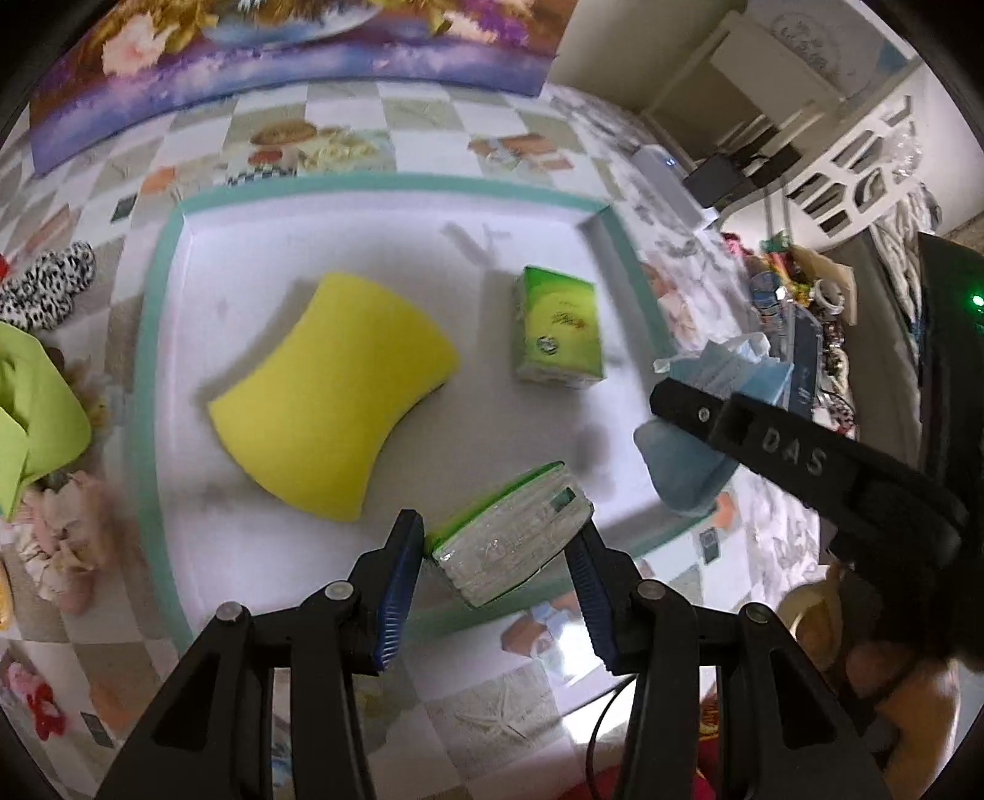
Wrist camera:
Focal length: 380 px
Can I get the width of the tissue pack at (x=514, y=542)?
Answer:
2.5 cm.
Which of the tissue pack at (x=514, y=542) and the sponge at (x=333, y=394) is at the greater distance from the camera?
Answer:
The sponge.
Checking: how far is the tissue pack at (x=514, y=542) from the sponge at (x=333, y=394)?
Answer:
8.9 cm.
